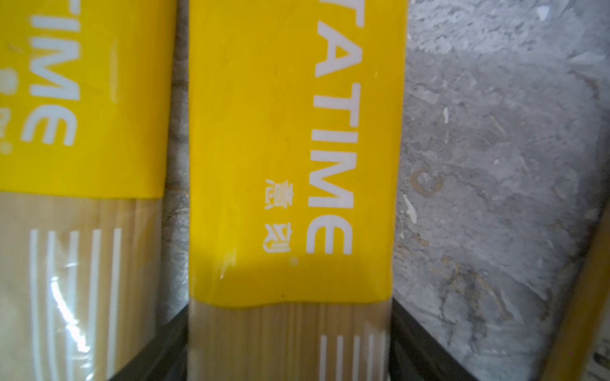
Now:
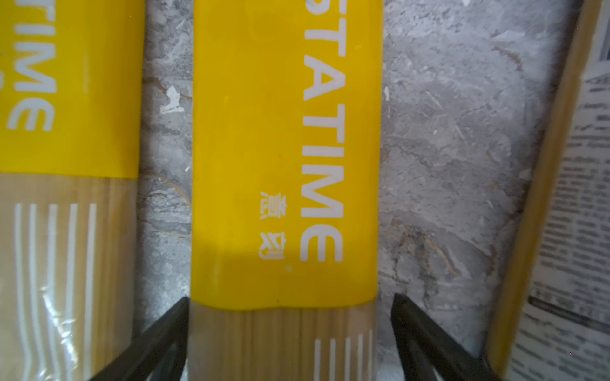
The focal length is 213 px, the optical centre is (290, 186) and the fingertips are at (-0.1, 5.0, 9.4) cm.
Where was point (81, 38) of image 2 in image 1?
[109, 35]
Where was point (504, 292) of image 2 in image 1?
[561, 341]
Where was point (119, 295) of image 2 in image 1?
[143, 328]
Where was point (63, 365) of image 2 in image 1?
out of view
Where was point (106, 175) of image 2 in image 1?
[132, 195]
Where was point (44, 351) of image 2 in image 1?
out of view
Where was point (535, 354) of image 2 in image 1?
out of view
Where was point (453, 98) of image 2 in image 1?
[519, 125]
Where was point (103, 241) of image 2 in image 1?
[127, 271]
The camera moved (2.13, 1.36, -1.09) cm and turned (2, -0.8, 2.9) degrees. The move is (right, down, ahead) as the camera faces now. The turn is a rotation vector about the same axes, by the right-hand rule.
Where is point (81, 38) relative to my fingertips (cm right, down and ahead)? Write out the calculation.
Match in image 1: (109, 35)
Lens distortion: small
With the camera's turn undone = (109, 35) rotated by (-2, 0.8, -2.9) degrees = (111, 56)
Shift in x = 111 − 81 = 30 px
Pixels from centre = 111 − 290 = -179 px
Depth = (focal length × move right − pixels from centre × move ahead) ÷ shift = (213 × 2.13 − (-179) × (-1.09)) ÷ 30 = (453.69 − 195.11) ÷ 30 = 258.58 ÷ 30 = 8.6 cm
Right of the camera ≈ -8.5 cm
Down from the camera ≈ -5.7 cm
Offset = (right, down, depth) − fingertips = (-8.5, -5.7, 8.6) − (-0.1, 5.0, 9.4) = (-8.4, -10.7, -0.8) cm
Between the fingers? no
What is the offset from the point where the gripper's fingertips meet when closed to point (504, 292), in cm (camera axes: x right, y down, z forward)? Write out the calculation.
Match in image 1: (561, 341)
Lens distortion: small
With the camera's turn undone = (561, 341) rotated by (-2, 0.8, -2.9) degrees = (584, 341)
Shift in x = 584 − 504 = 80 px
Pixels from centre = 584 − 290 = 294 px
Depth = (focal length × move right − pixels from centre × move ahead) ÷ shift = (213 × 2.13 − 294 × (-1.09)) ÷ 80 = (453.69 − (-320.46)) ÷ 80 = 774.15 ÷ 80 = 9.7 cm
Right of the camera ≈ 9.8 cm
Down from the camera ≈ 4.5 cm
Offset = (right, down, depth) − fingertips = (9.8, 4.5, 9.7) − (-0.1, 5.0, 9.4) = (9.9, -0.5, 0.3) cm
Between the fingers? no
